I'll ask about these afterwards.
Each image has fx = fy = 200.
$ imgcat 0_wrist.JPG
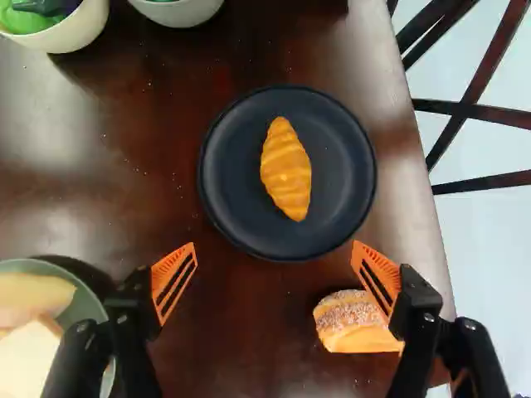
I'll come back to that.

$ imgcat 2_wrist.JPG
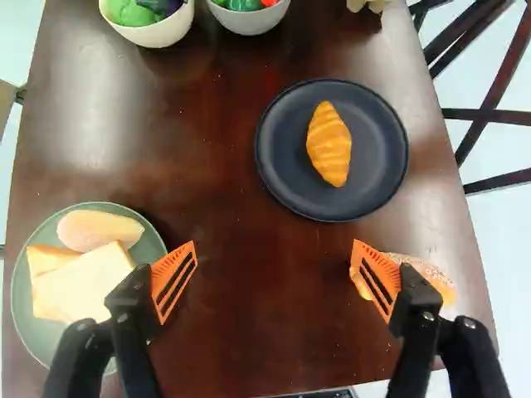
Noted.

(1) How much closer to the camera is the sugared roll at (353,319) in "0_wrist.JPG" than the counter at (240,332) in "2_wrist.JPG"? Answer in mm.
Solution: 60 millimetres.
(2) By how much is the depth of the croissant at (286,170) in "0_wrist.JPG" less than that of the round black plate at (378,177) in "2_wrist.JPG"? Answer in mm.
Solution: 83 millimetres.
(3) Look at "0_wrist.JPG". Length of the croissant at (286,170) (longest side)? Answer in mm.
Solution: 132 millimetres.
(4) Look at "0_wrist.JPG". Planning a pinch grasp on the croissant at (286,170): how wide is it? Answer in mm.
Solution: 68 millimetres.
